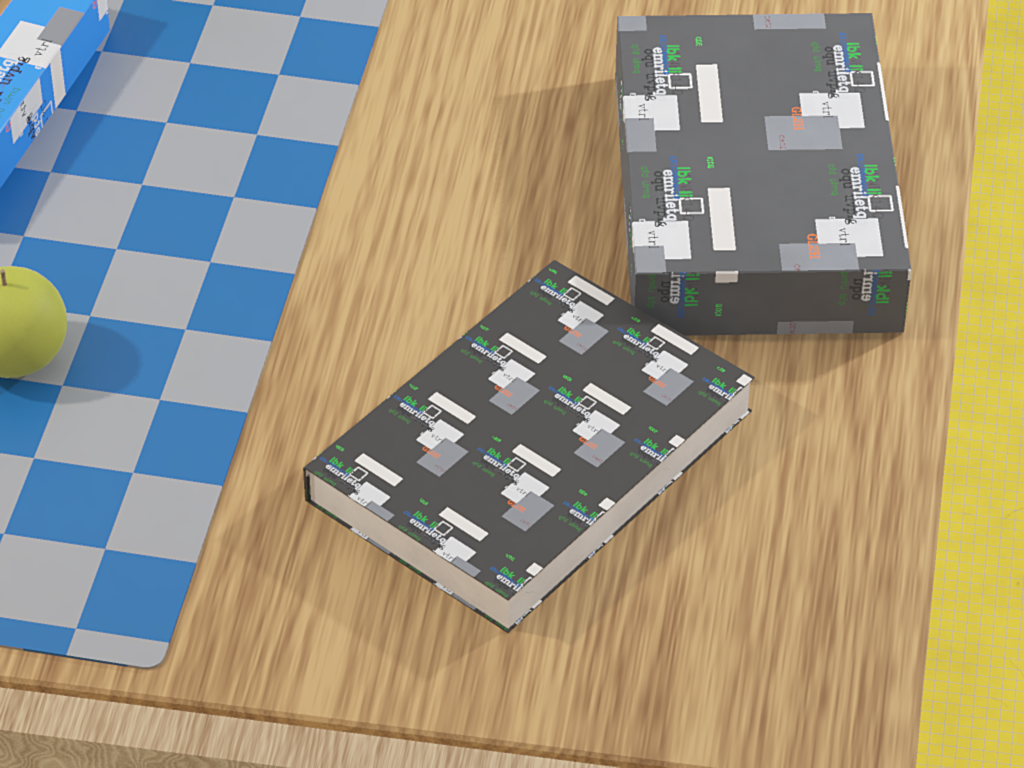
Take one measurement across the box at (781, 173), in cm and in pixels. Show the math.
True size ≈ 15.1 cm
Edges: (622, 176), (896, 172)
Size in the image = √((896 − 622)² + (176 − 172)²) = 274 px
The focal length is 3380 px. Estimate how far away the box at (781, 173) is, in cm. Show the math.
Distance from the camera = focal length × true size / size in the image = 3380 × 15.1 / 274 = 186.3 cm
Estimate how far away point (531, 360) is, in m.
1.791
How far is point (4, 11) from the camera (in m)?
1.968
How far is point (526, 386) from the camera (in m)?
1.778
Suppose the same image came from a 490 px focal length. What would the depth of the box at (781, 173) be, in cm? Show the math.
Distance from the camera = focal length × true size / size in the image = 490 × 15.1 / 274 = 27.0 cm
